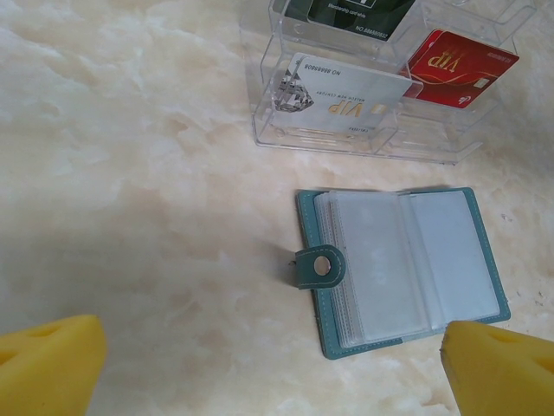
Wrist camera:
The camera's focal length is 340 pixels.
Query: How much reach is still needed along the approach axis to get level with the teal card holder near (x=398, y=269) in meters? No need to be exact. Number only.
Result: 0.12
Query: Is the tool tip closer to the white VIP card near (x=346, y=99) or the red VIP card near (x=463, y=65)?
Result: white VIP card
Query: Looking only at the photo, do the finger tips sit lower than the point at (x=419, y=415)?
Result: no
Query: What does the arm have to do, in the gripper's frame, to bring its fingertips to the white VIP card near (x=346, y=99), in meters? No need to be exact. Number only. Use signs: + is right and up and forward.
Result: 0.05, 0.04, 0.17
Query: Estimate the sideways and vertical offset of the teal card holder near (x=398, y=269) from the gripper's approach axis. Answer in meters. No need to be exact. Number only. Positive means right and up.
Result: 0.08, -0.06
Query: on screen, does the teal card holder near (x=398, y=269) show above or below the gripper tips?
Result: above
